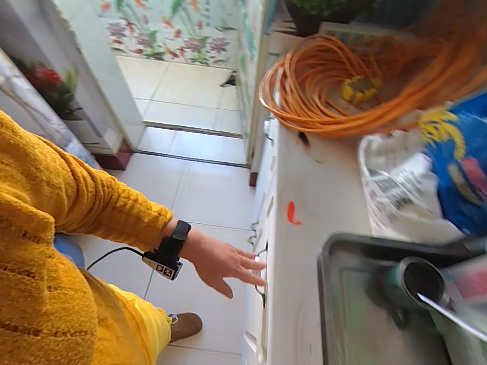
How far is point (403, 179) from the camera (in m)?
0.374
